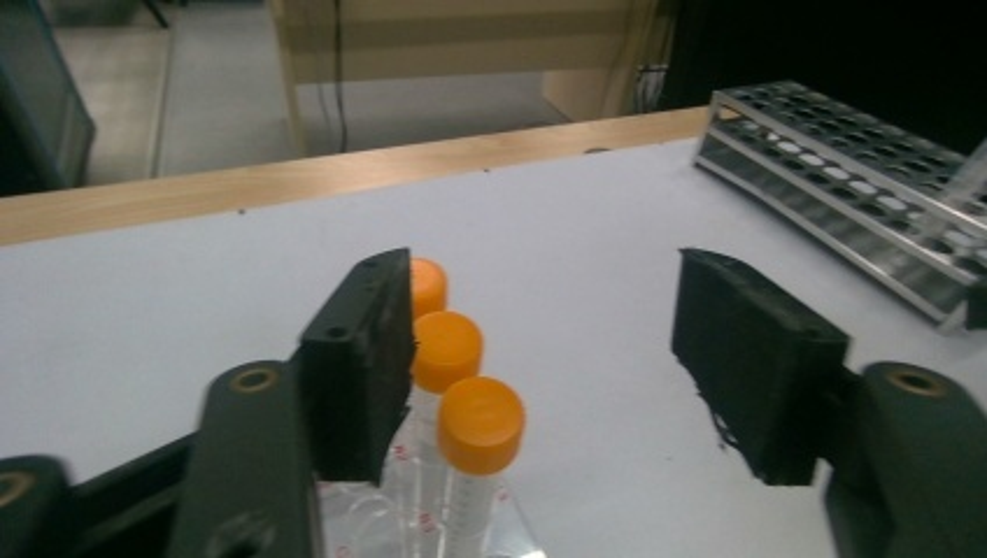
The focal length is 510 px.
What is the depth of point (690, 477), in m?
0.24
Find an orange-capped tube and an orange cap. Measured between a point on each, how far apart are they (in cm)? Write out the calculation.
Orange-capped tube: pixel (429, 284), depth ~ 15.0 cm
Orange cap: pixel (480, 412), depth ~ 11.8 cm
Difference across the image ~ 3.4 cm
Depth difference = 15.0 - 11.8 = 3.2 cm
Total distance = sqrt(difference across the image**2 + depth difference**2) = sqrt(3.4**2 + 3.2**2) = 4.7 cm
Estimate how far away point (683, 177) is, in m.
0.47
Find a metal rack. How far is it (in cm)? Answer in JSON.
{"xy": [827, 189], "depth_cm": 38.3}
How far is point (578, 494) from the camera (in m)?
0.23
